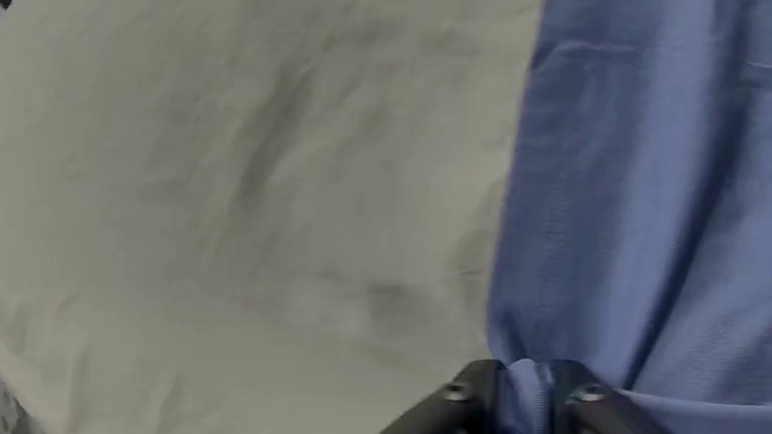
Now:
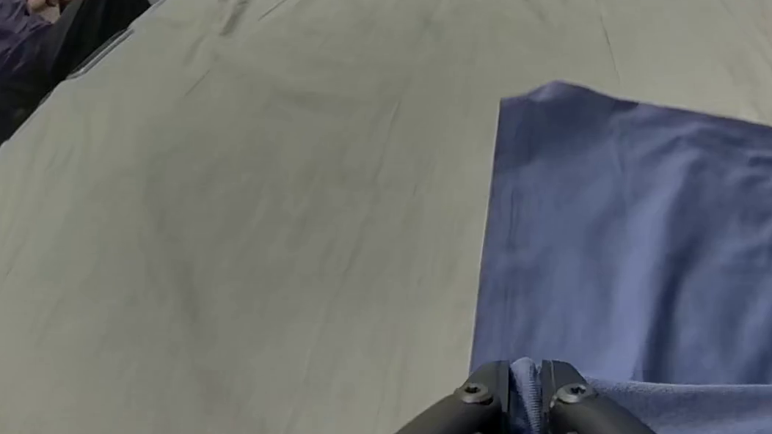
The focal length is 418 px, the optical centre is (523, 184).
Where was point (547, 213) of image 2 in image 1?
out of view
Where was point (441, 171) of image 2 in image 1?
out of view
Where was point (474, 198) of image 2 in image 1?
out of view
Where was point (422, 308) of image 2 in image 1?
out of view
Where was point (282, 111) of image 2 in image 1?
out of view
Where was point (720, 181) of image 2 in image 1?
out of view
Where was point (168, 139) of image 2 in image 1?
out of view
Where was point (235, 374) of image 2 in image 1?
out of view
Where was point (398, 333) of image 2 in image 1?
out of view
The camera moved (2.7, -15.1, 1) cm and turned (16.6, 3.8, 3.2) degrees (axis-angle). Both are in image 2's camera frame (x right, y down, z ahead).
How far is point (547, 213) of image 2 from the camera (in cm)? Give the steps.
Same point in image 1: out of view, so can't triangulate
Depth by eye ≈ 27.9 cm
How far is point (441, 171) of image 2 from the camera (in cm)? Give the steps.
Same point in image 1: out of view, so can't triangulate
Depth by eye ≈ 30.3 cm
